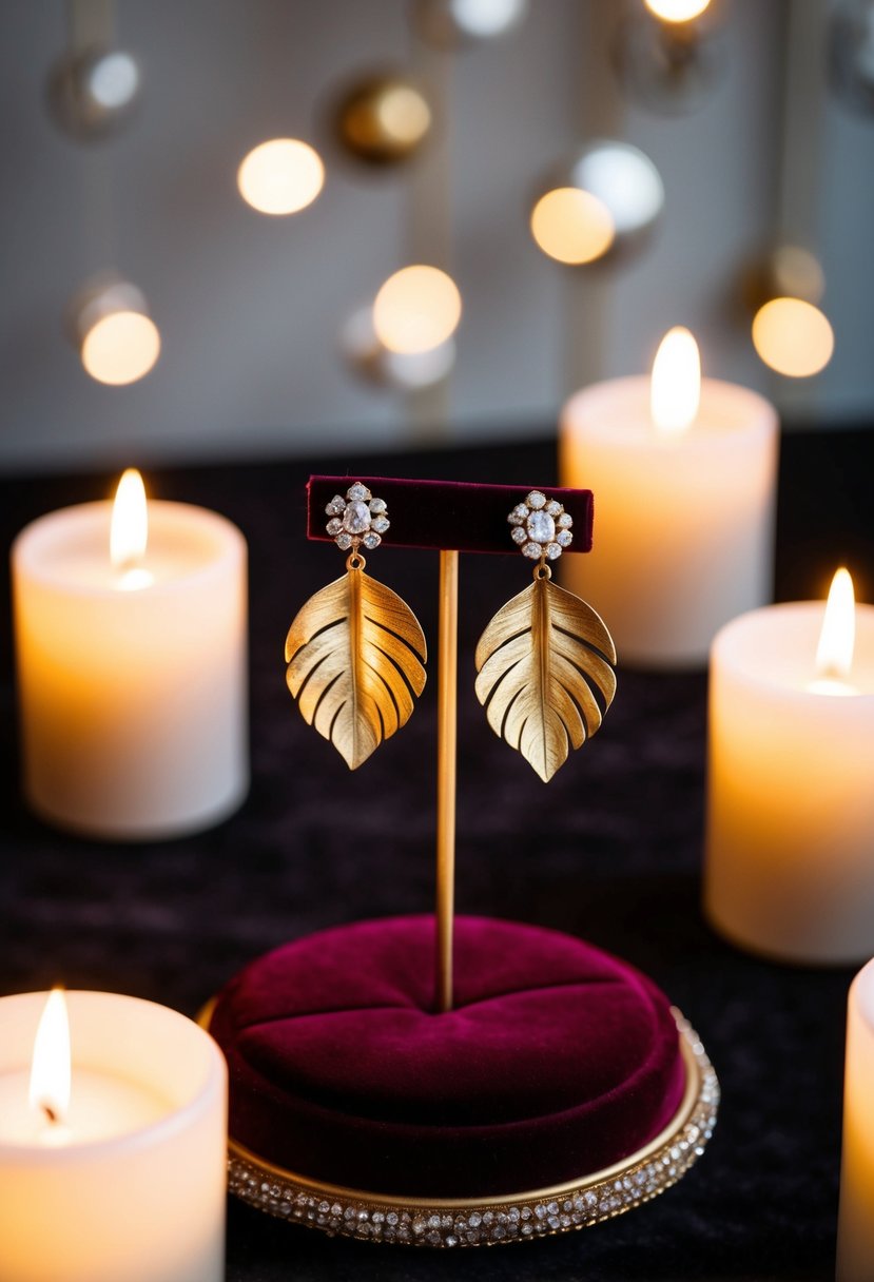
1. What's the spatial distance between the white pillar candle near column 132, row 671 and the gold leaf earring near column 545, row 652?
0.190 metres
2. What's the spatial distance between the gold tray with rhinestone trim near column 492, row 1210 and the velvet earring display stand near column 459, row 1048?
0.037 metres
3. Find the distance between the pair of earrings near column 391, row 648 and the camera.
0.627 metres
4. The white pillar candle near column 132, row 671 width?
0.059 metres
